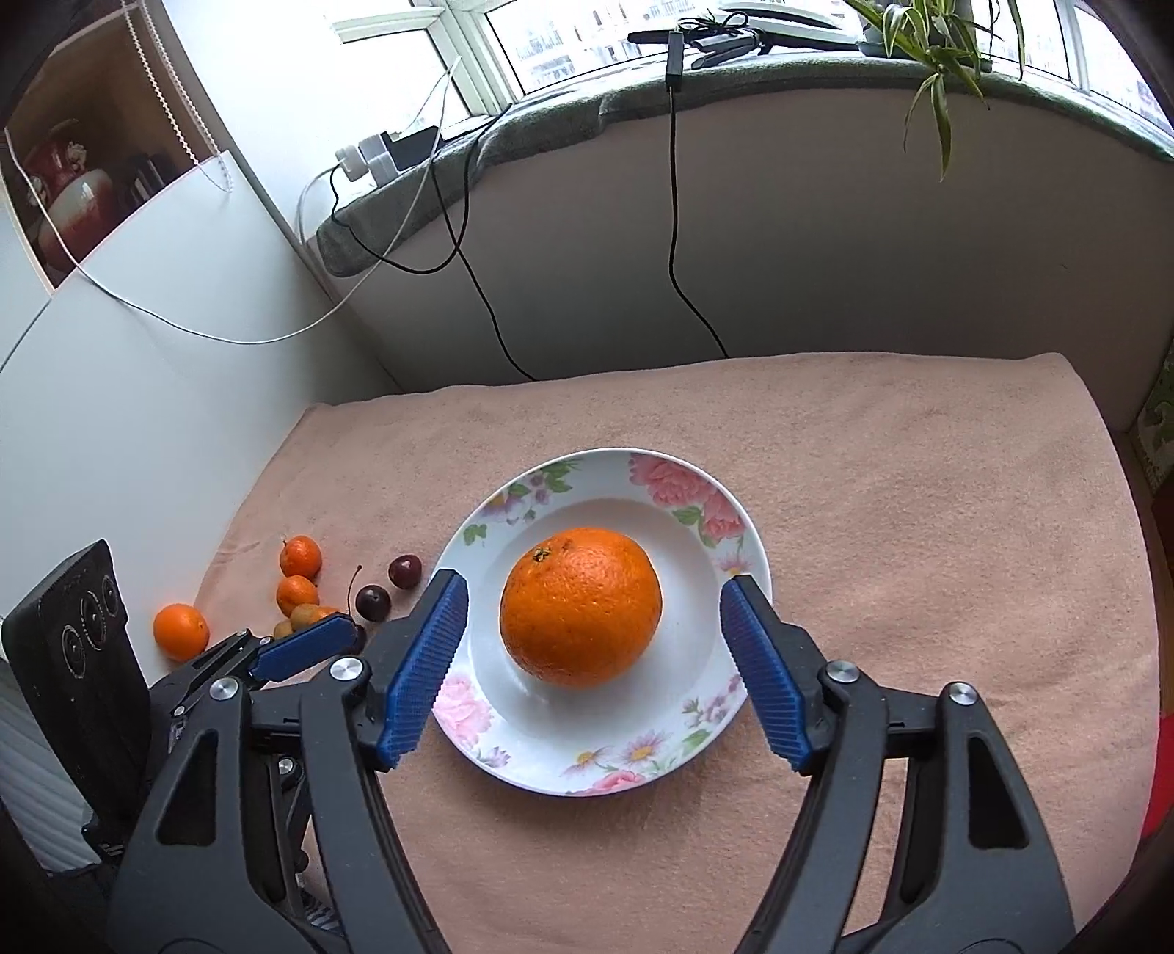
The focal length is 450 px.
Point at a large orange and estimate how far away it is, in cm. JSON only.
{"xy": [580, 601], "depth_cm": 16.6}
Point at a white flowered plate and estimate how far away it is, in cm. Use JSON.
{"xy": [548, 740], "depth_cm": 17.7}
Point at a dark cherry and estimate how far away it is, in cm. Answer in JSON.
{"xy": [405, 571], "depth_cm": 27.6}
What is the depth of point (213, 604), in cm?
36.0
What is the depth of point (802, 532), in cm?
21.3
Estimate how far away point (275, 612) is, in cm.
31.8
